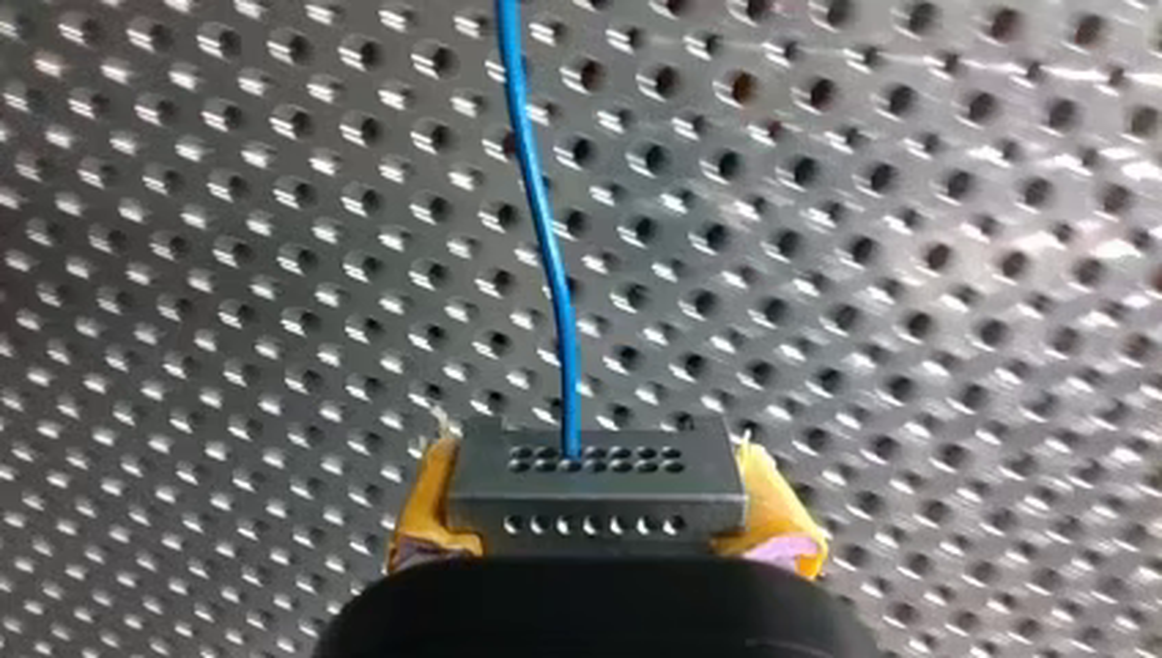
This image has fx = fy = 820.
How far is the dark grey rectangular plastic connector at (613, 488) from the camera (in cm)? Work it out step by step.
True span ≈ 4.0 cm
Edge pixels: (450, 488), (744, 488)
Span in pixels = 744 - 450 = 294 px
Distance from the camera = focal length * true span / span in pixels = 820 * 4.0 / 294 = 11.2 cm
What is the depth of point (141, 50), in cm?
22.9
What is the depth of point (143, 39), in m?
0.23
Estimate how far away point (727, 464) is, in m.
0.12
